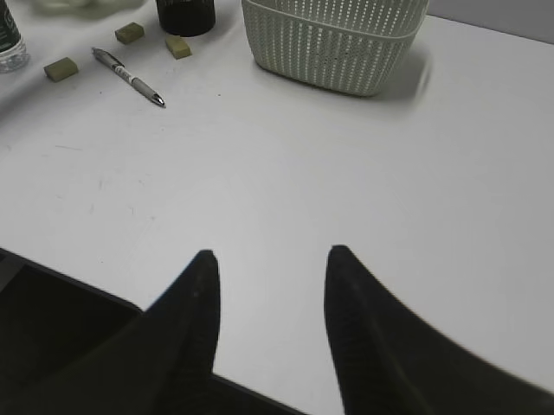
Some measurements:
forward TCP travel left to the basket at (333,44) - 38.4 centimeters
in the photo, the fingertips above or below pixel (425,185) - below
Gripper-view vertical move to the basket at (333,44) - up
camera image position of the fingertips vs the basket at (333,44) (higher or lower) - lower
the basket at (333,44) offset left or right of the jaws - right by 7.1 centimeters
